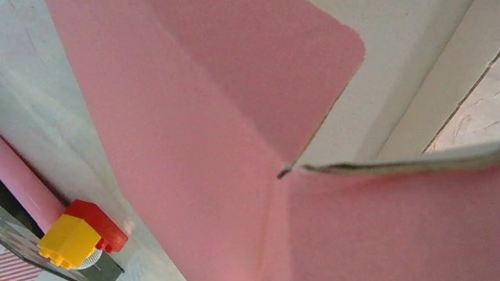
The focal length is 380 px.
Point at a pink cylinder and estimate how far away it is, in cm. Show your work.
Position in the image: (17, 178)
Edge pixels: (8, 188), (30, 169)
Span in the image = sqrt((30 - 8)^2 + (188 - 169)^2) = 29 px
Real span ≈ 2.6 cm
Depth = focal length * real span / span in the image = 380 * 2.6 / 29 = 34.1 cm
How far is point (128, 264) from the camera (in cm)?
51.2
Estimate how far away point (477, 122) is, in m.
0.136
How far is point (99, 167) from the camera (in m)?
0.303
